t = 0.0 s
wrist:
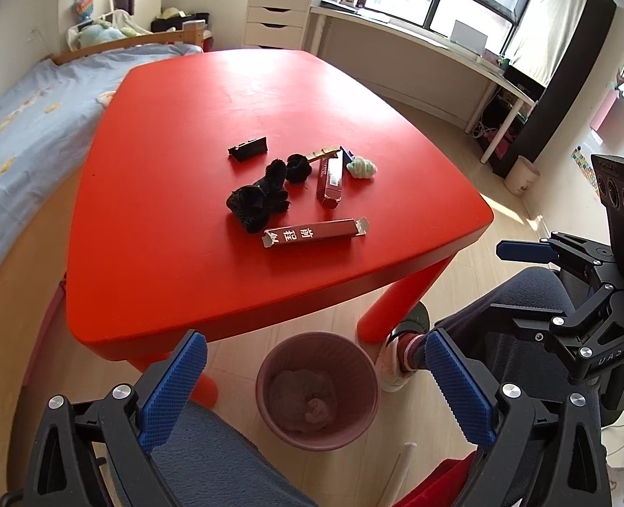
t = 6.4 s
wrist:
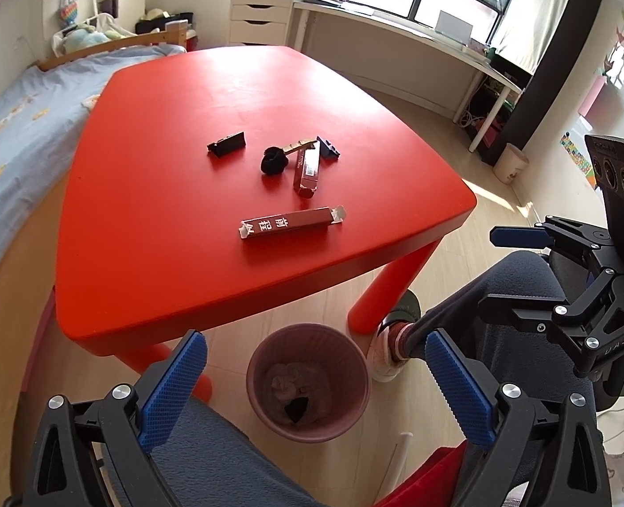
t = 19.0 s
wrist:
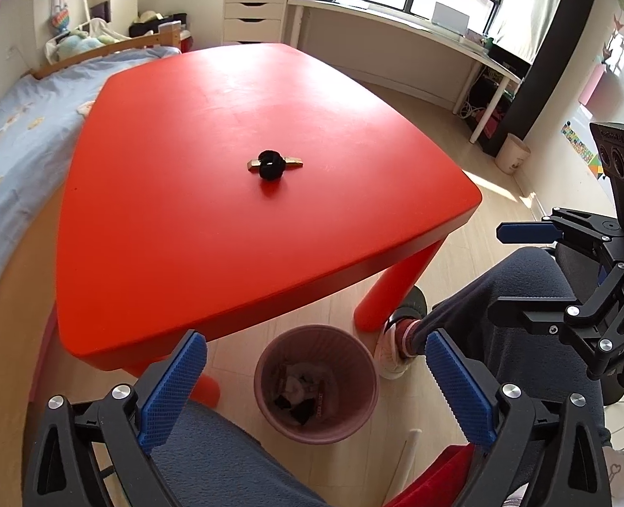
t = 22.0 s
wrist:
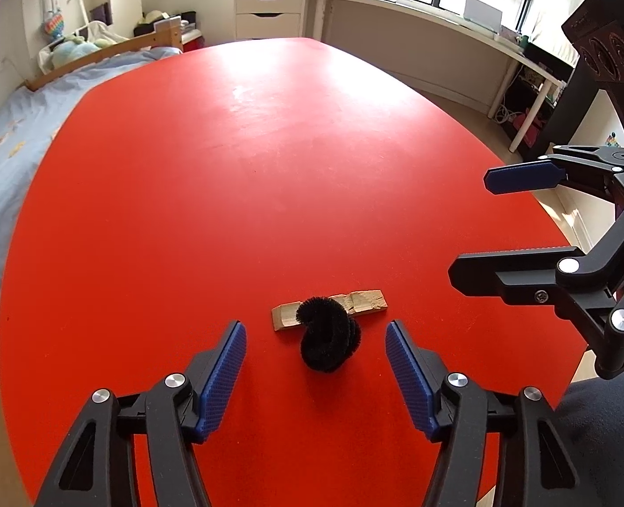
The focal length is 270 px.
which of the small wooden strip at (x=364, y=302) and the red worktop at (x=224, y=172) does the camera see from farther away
red worktop

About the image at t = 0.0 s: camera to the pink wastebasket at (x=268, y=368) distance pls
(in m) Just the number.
0.423

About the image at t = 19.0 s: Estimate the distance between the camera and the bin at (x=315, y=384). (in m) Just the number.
0.571

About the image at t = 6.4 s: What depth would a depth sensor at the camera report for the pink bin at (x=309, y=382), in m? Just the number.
0.575

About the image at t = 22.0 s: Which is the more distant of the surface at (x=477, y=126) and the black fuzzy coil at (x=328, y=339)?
surface at (x=477, y=126)

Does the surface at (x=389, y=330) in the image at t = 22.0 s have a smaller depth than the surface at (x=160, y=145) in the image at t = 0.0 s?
Yes

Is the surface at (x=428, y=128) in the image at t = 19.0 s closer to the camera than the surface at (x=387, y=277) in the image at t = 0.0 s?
No

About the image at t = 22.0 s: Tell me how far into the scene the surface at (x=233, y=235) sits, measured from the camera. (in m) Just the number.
0.161

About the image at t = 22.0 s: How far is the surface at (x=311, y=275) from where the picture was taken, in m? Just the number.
0.151

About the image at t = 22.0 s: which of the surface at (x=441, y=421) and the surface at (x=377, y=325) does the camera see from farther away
surface at (x=377, y=325)

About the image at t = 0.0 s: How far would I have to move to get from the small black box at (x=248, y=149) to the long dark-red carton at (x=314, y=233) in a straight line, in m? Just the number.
0.137

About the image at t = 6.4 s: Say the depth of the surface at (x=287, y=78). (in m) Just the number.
0.467

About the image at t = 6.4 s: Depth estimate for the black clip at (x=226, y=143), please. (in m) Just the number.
0.280

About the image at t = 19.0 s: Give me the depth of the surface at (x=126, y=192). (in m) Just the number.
0.234

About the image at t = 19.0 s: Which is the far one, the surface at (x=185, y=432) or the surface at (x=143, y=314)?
surface at (x=143, y=314)

